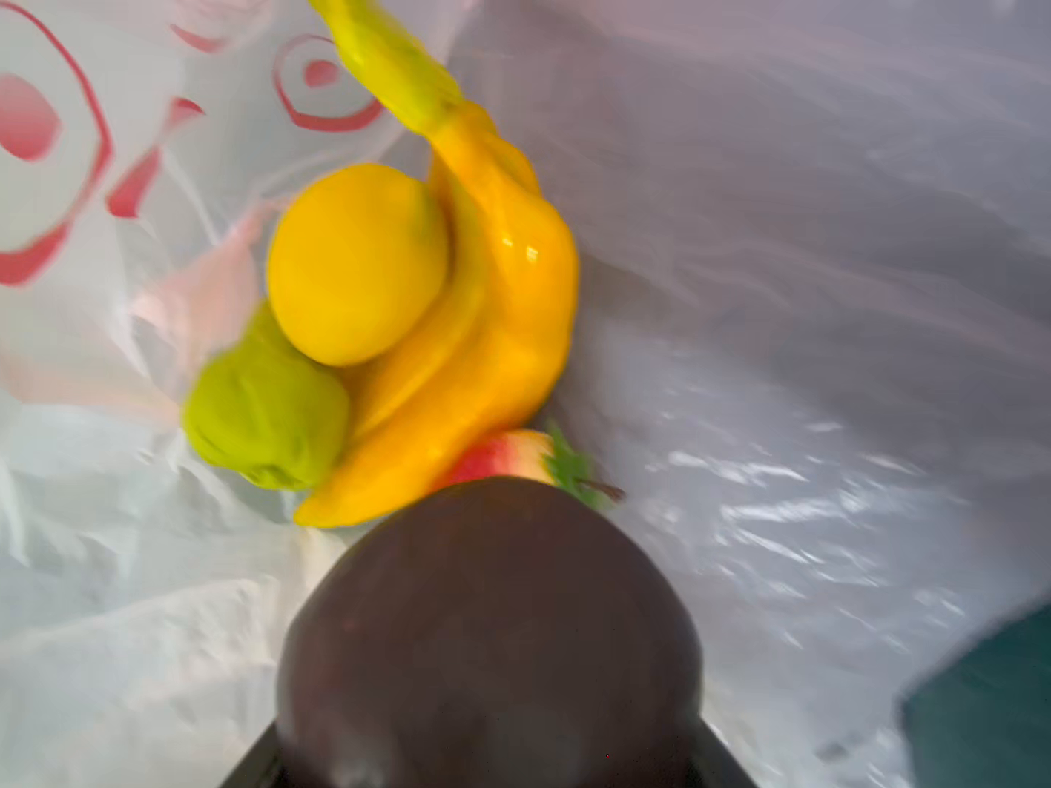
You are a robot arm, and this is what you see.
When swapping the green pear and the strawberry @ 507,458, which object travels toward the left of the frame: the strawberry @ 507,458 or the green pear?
the strawberry

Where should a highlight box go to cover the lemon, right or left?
left

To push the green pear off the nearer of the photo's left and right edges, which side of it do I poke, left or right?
right

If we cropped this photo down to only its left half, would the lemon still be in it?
yes

